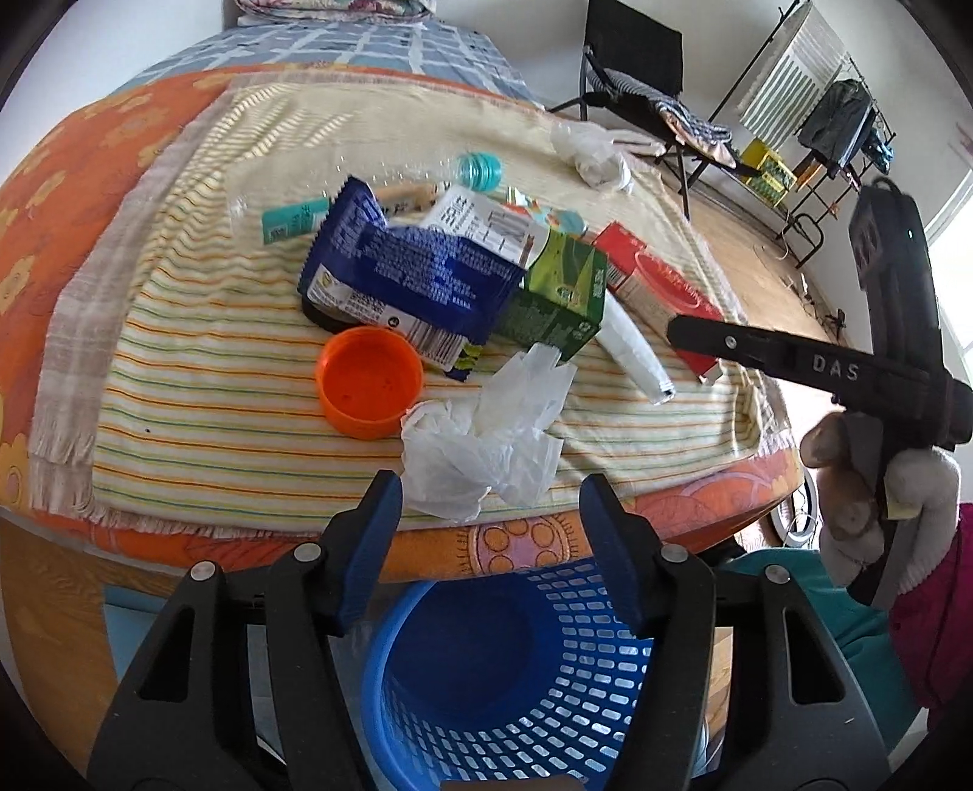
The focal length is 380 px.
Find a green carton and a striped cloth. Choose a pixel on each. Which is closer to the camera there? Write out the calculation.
Green carton: at (559, 300), depth: about 18.1 cm
Striped cloth: at (214, 429), depth: about 13.5 cm
Compare the depths: 13.5 < 18.1
Closer to the camera: striped cloth
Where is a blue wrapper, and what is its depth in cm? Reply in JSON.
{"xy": [457, 286], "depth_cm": 17.1}
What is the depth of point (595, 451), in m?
0.204
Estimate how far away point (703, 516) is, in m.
0.220
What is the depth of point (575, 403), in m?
0.213
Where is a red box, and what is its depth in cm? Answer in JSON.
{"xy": [643, 281], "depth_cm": 26.0}
